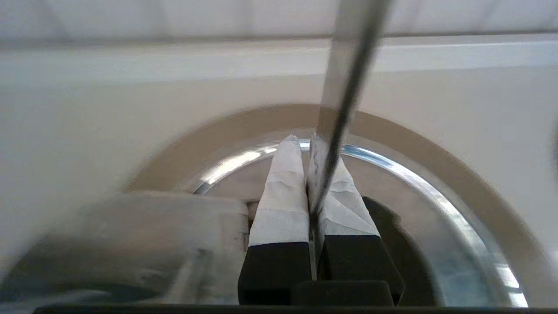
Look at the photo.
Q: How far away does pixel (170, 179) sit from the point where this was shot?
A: approx. 21.1 centimeters
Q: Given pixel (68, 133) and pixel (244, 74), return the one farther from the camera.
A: pixel (244, 74)
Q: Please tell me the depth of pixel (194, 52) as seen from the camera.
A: approx. 27.1 centimeters
